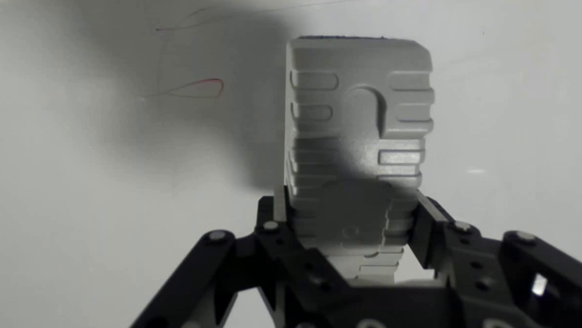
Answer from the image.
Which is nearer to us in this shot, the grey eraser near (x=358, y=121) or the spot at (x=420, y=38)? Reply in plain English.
Of the grey eraser near (x=358, y=121) and the spot at (x=420, y=38), the camera is closer to the grey eraser near (x=358, y=121).
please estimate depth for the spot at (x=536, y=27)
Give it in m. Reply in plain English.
The spot at (x=536, y=27) is at a depth of 0.269 metres.
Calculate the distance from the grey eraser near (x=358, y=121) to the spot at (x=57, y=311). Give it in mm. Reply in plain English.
As the crow flies, the grey eraser near (x=358, y=121) to the spot at (x=57, y=311) is 378 millimetres.
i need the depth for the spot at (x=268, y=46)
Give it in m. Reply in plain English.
Looking through the camera, the spot at (x=268, y=46) is about 0.303 metres away.
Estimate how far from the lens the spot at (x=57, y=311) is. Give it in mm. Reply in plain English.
The spot at (x=57, y=311) is at a depth of 356 millimetres.
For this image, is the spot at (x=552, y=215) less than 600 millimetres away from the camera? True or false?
True.
